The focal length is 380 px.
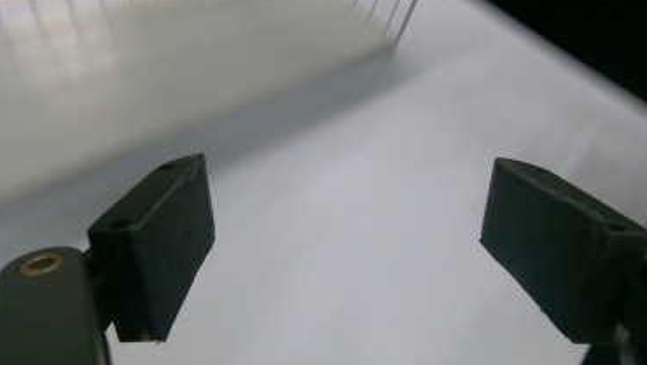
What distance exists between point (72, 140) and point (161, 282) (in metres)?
0.206

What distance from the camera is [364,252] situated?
255 millimetres

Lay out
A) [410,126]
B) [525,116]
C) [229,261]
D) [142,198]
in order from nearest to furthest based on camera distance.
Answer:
[142,198] < [229,261] < [410,126] < [525,116]

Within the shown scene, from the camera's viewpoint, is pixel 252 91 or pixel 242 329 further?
pixel 252 91

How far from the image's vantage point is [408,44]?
1.397 ft

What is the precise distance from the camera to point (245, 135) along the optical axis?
29.0 centimetres

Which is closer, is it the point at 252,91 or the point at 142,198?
the point at 142,198

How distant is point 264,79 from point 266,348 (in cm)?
21.3

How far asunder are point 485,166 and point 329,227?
0.165 meters

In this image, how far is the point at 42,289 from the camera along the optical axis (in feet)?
0.200

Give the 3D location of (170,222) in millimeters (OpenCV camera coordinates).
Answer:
(-34, 9, 83)

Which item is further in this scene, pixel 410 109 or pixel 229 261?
pixel 410 109

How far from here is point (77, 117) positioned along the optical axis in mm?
248

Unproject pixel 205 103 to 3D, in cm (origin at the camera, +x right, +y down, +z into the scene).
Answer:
(-8.9, -5.9, 28.6)

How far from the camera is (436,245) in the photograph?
27.3 centimetres

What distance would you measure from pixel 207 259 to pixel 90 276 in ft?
0.514

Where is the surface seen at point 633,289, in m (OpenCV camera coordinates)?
(0.059, 0.020, 0.071)

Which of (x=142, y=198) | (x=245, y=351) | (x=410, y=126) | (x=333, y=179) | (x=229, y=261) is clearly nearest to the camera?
(x=142, y=198)

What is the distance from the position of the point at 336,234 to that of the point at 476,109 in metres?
0.222

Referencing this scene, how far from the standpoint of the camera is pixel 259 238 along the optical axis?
0.242m

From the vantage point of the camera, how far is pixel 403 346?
0.223 metres

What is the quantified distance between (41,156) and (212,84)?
127 mm

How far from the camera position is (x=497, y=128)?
0.373 meters
